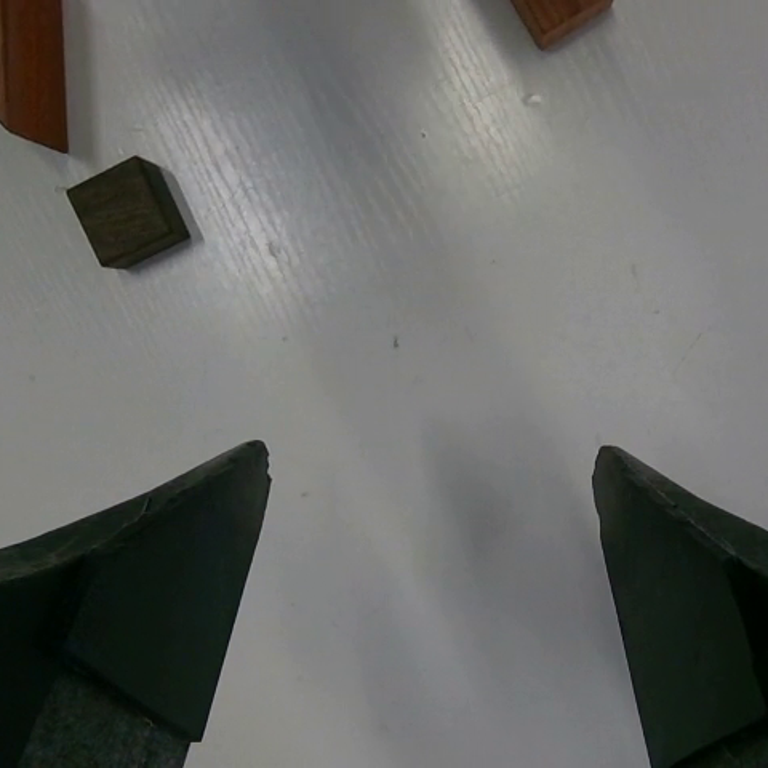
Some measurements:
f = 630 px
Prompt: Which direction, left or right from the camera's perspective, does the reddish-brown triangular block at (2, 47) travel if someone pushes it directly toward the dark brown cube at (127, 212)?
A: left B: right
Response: B: right

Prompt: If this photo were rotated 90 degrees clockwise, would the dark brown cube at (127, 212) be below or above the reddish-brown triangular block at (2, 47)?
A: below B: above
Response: A: below

